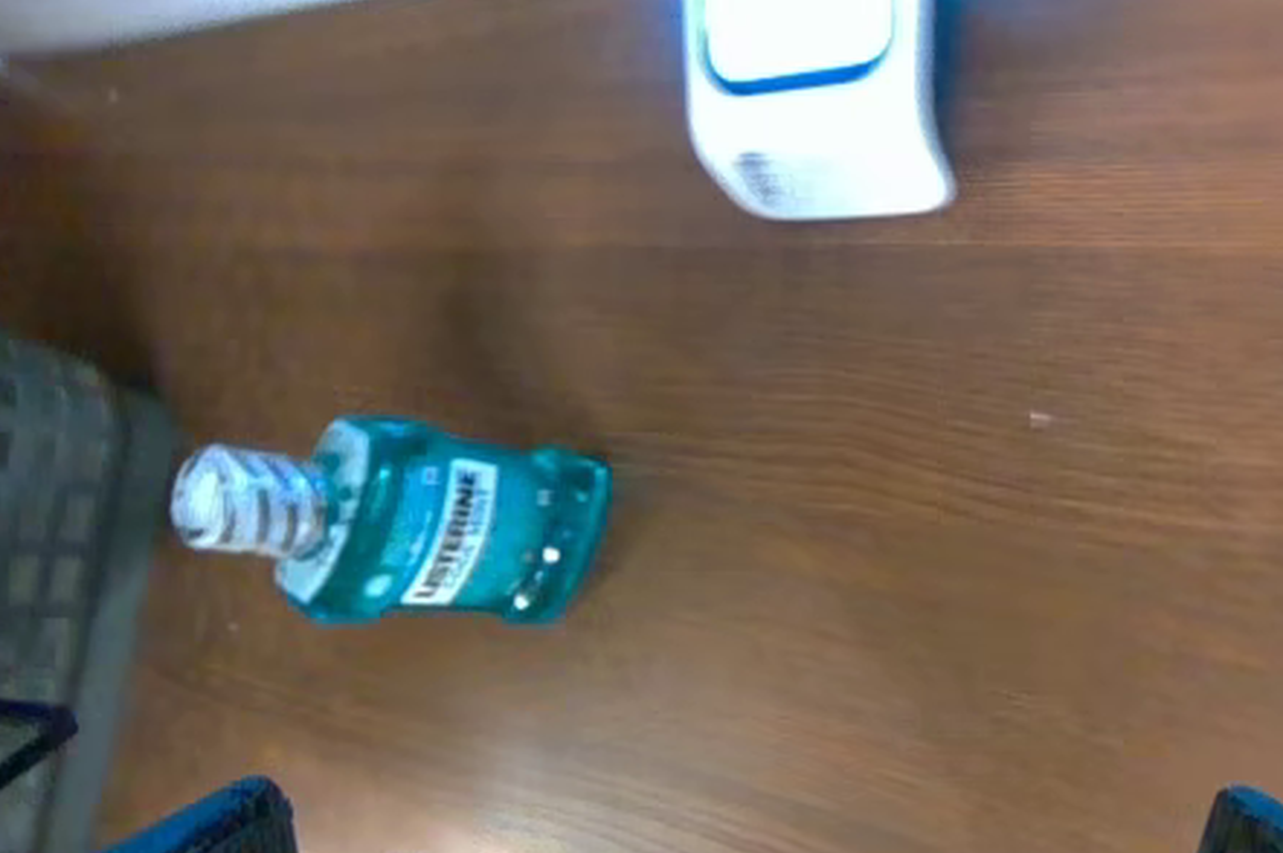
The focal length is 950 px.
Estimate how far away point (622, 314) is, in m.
0.434
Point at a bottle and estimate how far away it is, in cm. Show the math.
Location: (425, 520)
Edge pixels: (390, 419), (390, 610)
Span in the image = 610 - 419 = 191 px
True span ≈ 6.9 cm
Depth = focal length * true span / span in the image = 950 * 6.9 / 191 = 34.3 cm
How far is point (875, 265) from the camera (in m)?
0.377
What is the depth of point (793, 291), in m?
0.394
